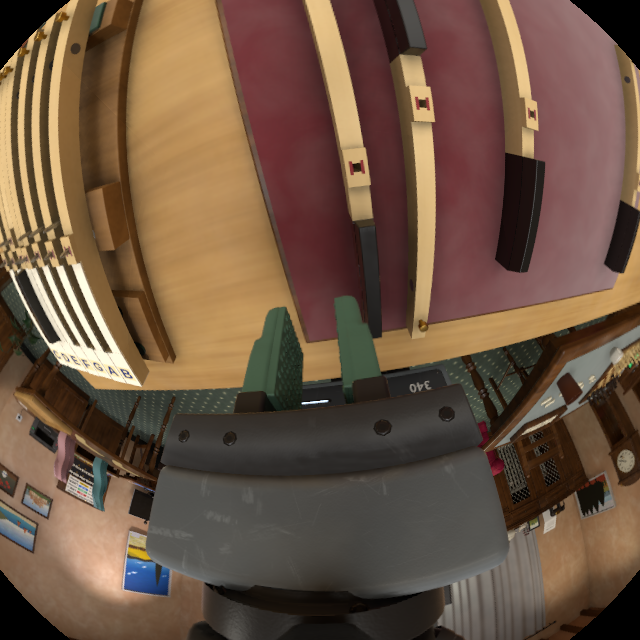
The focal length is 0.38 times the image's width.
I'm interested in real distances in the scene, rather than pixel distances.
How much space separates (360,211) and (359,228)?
0.051 ft

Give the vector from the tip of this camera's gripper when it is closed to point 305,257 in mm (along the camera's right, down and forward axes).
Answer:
(-9, -51, 45)

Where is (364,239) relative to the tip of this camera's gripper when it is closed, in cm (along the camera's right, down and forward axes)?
(2.7, -5.1, 0.2)

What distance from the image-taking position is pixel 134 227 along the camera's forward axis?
0.503 feet

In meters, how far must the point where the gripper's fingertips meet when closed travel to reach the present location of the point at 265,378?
0.05

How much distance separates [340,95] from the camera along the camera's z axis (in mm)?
90

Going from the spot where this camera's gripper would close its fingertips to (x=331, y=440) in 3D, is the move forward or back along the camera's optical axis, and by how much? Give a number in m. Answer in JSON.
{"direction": "back", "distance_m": 0.074}

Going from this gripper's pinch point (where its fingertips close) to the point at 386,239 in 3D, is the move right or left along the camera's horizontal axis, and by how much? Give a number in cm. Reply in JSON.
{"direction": "right", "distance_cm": 5.0}

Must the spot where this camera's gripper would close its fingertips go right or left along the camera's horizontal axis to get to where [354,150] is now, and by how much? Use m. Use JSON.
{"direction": "right", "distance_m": 0.020}

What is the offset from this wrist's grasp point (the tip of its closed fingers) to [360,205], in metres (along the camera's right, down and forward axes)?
(0.025, -0.073, 0.002)

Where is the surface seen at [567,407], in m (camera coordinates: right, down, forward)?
(1.231, 0.435, 0.709)

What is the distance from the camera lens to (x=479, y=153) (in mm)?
119

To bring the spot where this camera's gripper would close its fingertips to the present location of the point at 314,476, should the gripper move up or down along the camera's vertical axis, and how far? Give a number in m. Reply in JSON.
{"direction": "down", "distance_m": 0.033}

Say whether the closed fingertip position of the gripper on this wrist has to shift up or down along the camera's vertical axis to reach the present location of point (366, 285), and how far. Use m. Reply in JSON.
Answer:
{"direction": "up", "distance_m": 0.027}

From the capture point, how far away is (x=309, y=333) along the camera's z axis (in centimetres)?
22.5

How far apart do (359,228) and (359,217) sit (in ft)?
0.05

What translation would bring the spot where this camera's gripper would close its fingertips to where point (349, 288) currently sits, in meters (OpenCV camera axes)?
(0.025, -0.030, 0.063)

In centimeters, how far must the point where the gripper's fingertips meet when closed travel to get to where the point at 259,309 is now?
10.2

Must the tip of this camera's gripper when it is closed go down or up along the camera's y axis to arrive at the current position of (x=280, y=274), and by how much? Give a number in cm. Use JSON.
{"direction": "up", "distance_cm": 4.2}

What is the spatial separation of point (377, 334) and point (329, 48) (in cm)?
19.3
